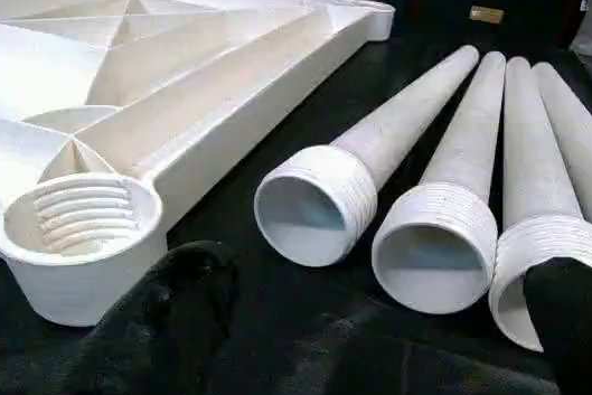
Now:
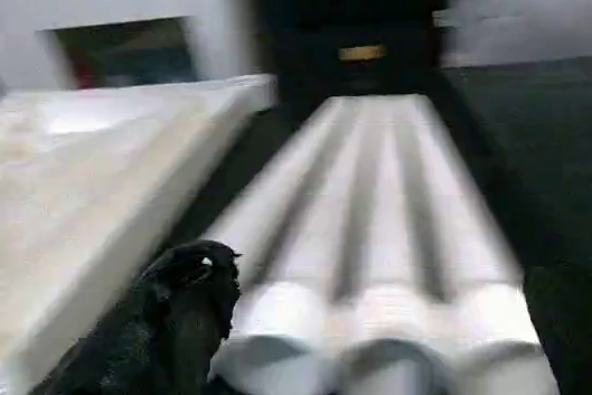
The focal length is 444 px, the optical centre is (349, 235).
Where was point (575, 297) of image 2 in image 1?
on the gripper
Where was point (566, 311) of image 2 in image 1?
on the gripper
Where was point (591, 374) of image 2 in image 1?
on the gripper
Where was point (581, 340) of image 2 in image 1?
on the gripper
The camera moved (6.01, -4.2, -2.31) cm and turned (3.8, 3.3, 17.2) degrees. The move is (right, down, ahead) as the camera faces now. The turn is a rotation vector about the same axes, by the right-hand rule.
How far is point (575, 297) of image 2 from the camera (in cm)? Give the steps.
Same point in image 1: it moves with the camera, so can't triangulate
Depth by eye ≈ 8.2 cm
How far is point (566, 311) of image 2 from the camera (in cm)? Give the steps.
Same point in image 1: it moves with the camera, so can't triangulate
Depth by eye ≈ 8.4 cm
